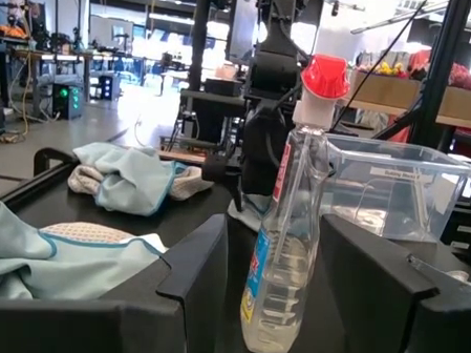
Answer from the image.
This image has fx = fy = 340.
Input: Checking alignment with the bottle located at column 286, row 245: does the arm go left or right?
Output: right
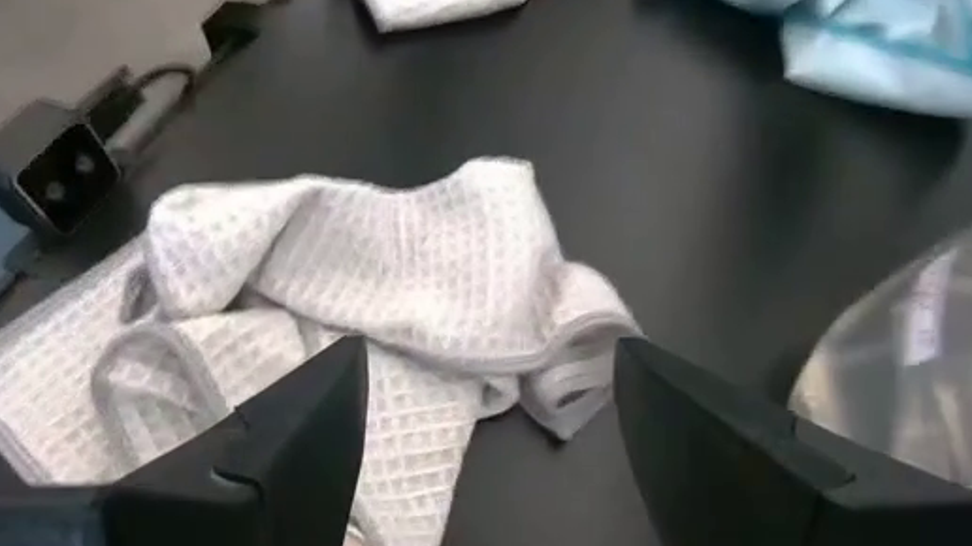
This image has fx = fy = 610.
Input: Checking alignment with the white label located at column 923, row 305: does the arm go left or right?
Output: right
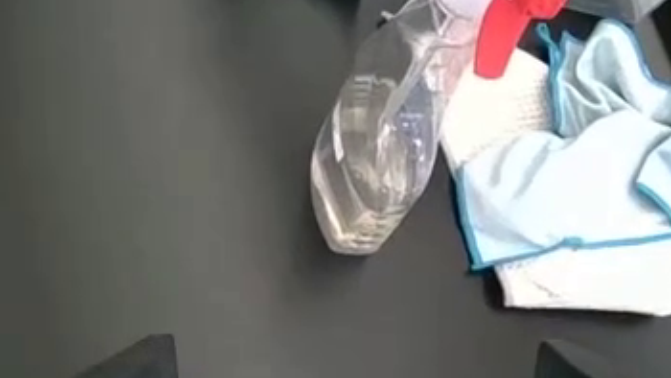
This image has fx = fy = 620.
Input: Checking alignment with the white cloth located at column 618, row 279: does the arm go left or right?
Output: right
